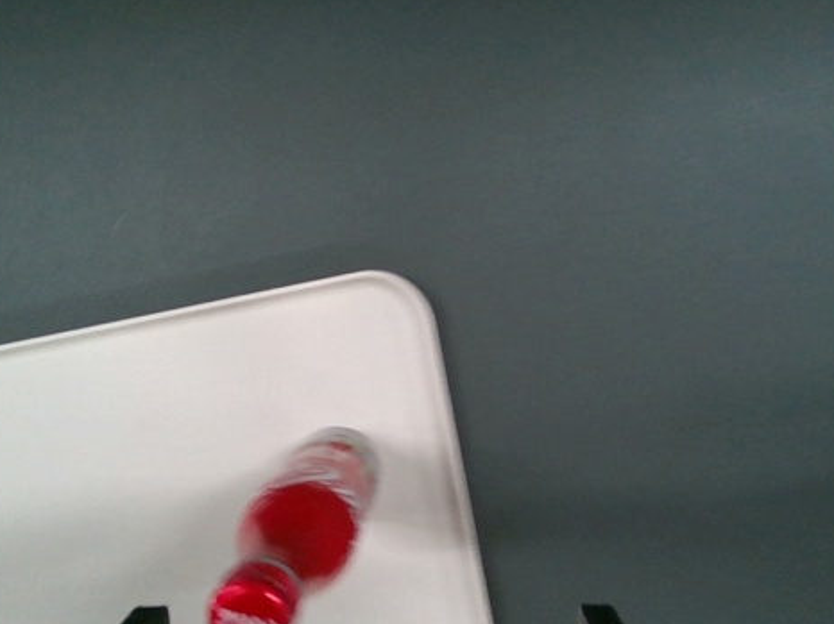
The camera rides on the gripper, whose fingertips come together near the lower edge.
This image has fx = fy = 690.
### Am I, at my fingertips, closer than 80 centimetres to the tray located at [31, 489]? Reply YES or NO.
YES

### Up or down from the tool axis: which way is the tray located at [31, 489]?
down

